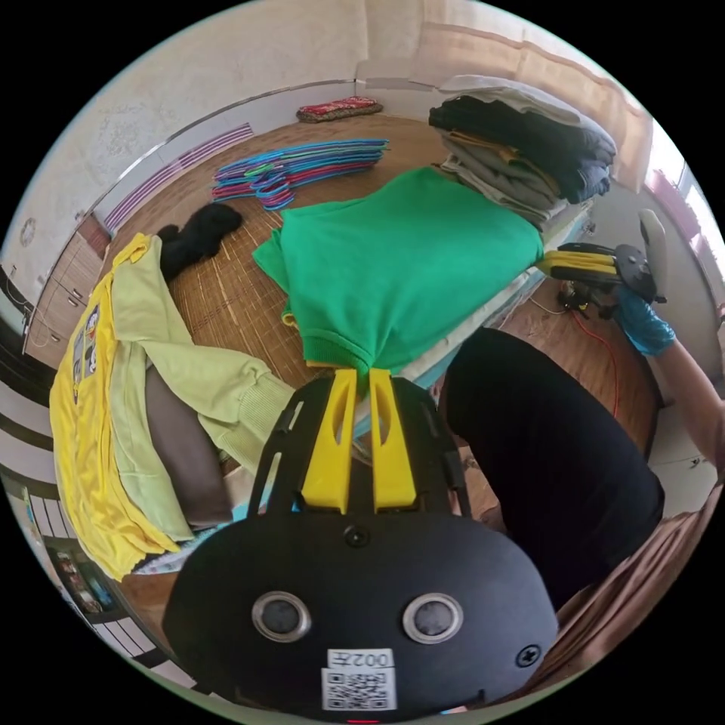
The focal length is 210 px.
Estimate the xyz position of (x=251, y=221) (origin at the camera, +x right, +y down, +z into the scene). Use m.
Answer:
(-0.267, -0.340, 0.378)

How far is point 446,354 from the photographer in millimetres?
248

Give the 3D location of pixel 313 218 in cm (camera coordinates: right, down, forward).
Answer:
(-8.5, -24.2, 28.6)

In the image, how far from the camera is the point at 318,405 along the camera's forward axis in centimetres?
9.5

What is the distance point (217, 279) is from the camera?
313 mm

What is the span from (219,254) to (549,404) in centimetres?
61.2

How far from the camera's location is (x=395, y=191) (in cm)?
30.4

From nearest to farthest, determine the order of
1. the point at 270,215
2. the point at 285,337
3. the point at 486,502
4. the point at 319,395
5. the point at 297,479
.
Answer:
the point at 297,479
the point at 319,395
the point at 285,337
the point at 270,215
the point at 486,502

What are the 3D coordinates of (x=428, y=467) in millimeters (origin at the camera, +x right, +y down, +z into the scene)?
(22, 35, 69)

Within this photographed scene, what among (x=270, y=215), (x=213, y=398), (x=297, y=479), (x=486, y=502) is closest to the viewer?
(x=297, y=479)

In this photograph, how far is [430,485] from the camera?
6.3 centimetres

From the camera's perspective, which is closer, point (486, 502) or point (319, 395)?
point (319, 395)

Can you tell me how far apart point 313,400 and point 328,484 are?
4.2cm

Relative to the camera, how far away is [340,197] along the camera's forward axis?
1.290 ft

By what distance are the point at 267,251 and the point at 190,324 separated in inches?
7.10

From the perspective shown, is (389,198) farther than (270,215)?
No

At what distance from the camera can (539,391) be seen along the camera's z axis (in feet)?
0.69

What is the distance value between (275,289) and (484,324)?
1.048 feet

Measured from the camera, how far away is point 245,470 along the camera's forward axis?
8.18 inches

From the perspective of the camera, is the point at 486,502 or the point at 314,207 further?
the point at 486,502

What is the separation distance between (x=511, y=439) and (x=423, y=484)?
9.45 inches

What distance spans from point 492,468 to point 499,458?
1.07 inches

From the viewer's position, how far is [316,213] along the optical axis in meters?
0.29
